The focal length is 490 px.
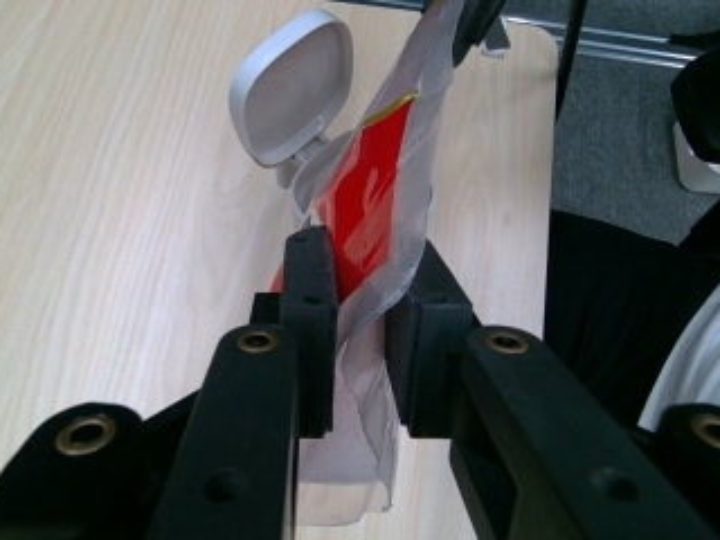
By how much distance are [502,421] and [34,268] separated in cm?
40.7

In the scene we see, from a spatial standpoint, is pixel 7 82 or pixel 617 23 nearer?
pixel 7 82

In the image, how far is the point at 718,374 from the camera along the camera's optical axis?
377 millimetres

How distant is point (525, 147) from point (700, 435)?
1.254ft

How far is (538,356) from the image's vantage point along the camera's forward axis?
2.92 inches

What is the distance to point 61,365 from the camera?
0.34 meters

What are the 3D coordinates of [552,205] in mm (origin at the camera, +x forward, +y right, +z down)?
(1066, 404, -136)

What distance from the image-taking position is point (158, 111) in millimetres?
412

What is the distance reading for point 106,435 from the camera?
0.190ft

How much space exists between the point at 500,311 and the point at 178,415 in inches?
12.84

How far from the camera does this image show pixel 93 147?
15.69 inches

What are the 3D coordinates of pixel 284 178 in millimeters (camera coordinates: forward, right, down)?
(328, -52, -62)

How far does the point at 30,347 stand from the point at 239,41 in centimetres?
31.5

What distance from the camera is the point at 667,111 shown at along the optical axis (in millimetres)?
1161

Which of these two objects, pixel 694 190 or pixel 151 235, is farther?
pixel 694 190

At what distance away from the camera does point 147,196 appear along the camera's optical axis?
15.21 inches

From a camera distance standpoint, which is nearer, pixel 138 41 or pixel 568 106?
pixel 138 41

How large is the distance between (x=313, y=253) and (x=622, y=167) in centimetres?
117.9

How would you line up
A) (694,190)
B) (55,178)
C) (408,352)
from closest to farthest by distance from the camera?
(408,352) < (55,178) < (694,190)

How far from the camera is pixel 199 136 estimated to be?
40.6 cm

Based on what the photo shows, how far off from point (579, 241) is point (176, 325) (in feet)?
1.21

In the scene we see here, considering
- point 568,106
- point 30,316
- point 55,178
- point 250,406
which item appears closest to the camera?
point 250,406

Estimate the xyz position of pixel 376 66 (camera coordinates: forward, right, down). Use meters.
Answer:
(0.433, 0.014, -0.180)
